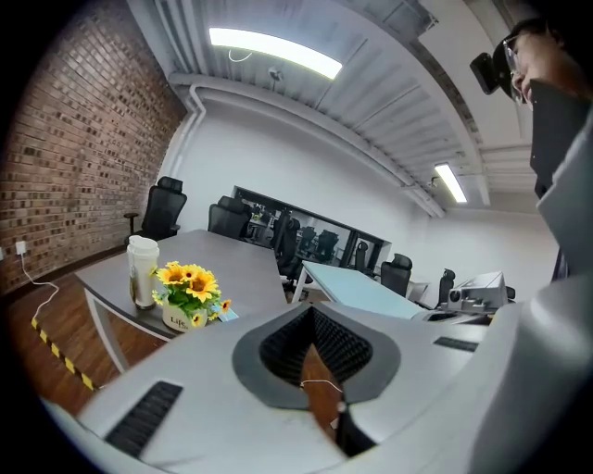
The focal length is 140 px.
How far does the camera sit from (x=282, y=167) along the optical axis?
2.04 metres

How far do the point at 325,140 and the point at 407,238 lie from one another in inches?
120.15

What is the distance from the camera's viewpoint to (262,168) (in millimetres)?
1941

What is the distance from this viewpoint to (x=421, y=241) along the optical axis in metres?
2.78

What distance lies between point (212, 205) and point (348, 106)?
229.0 centimetres

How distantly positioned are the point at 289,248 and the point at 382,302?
1.31 meters

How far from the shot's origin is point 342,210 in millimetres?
2478

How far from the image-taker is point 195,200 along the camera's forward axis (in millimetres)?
1670

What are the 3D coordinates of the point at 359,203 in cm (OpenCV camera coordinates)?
(99.5, -54.3, 258.4)

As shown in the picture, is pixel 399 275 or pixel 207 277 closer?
pixel 207 277

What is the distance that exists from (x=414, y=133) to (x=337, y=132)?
1.21 m

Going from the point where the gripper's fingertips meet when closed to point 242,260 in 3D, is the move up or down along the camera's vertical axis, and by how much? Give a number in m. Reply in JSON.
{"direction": "down", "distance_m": 0.131}

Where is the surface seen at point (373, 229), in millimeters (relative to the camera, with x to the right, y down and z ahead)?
(1403, -43, 2793)

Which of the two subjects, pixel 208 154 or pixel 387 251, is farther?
pixel 387 251

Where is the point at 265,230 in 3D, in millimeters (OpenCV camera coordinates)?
(-728, -4, 2354)

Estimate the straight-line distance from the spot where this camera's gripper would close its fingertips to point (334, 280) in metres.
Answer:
0.99

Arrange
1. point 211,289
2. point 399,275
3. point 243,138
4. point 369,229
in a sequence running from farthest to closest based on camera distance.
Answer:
point 369,229 > point 243,138 > point 399,275 > point 211,289

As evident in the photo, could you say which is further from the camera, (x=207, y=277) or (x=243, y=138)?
(x=243, y=138)

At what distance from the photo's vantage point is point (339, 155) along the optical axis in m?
2.32

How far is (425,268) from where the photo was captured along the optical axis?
2.50 m

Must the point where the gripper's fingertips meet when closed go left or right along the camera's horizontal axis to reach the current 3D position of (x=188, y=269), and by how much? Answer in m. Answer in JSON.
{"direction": "left", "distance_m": 0.285}

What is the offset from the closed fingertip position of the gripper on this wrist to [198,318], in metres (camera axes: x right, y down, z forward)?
(-0.240, 0.135, 0.114)

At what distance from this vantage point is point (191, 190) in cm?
162.5

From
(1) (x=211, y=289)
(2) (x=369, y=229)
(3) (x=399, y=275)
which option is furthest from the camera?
(2) (x=369, y=229)

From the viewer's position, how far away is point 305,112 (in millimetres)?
1384

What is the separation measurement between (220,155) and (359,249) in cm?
264.3

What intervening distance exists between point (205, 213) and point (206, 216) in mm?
43
